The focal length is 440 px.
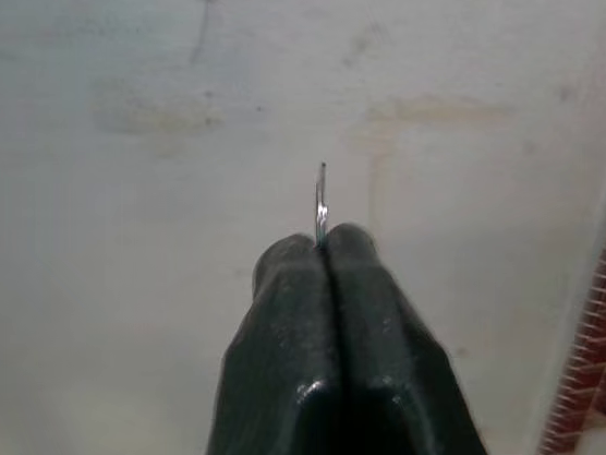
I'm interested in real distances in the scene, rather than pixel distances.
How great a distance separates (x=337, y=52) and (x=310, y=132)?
0.09 meters

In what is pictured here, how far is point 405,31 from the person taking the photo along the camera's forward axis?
448 mm

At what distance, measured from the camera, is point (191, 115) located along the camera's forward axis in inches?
18.51

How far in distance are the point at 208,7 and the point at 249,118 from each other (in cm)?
11.2

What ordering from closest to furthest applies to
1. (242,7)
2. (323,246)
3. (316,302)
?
(316,302)
(323,246)
(242,7)

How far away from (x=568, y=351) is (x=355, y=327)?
2.268 feet

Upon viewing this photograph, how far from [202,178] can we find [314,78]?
164mm

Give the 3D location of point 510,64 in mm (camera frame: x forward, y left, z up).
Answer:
(465, -216, 169)

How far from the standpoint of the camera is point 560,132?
1.638 feet

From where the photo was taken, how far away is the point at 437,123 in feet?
1.60

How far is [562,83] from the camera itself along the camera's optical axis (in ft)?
1.56

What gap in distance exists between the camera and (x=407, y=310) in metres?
0.07

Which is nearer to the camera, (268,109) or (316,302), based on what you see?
(316,302)

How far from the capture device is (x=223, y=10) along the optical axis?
43.1cm

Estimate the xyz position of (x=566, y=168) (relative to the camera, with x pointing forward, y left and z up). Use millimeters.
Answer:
(517, -304, 68)

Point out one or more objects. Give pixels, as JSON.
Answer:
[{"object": "keys", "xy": [319, 200]}]

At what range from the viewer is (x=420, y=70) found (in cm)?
46.3
